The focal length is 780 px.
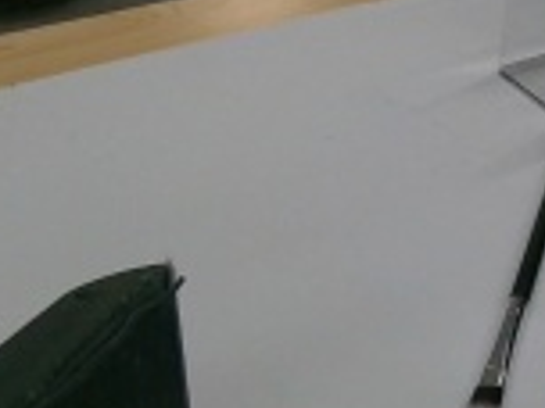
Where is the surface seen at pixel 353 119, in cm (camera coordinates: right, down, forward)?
(3.9, -3.9, 36.9)

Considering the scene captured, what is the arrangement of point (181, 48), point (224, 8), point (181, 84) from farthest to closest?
point (224, 8)
point (181, 48)
point (181, 84)

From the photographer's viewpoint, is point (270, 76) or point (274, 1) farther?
point (274, 1)

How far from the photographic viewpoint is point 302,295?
0.931 ft

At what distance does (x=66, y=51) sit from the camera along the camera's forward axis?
46.8cm

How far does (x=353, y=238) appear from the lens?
12.03 inches

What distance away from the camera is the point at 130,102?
39.1cm

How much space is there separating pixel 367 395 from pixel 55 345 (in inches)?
7.11

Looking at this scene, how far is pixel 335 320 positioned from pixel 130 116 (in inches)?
6.27

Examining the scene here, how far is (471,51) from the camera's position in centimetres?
41.3

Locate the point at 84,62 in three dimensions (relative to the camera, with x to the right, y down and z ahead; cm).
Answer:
(-9.8, -7.5, 45.6)

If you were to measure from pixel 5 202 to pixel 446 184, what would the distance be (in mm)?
177

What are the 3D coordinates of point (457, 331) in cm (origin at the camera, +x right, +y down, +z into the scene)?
(6.4, 4.4, 26.4)

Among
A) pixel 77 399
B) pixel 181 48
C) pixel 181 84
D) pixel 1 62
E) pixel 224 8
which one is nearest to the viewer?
pixel 77 399

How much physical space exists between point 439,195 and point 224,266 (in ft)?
0.308

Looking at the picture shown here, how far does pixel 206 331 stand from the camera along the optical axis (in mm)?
275

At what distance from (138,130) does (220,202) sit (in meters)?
0.067

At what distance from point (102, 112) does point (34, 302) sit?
120 millimetres

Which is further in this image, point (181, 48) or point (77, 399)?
point (181, 48)

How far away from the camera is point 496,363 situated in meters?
0.244

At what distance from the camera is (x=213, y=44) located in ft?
1.411

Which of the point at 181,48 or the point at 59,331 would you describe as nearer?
the point at 59,331

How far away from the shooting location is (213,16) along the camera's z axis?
49.7 centimetres
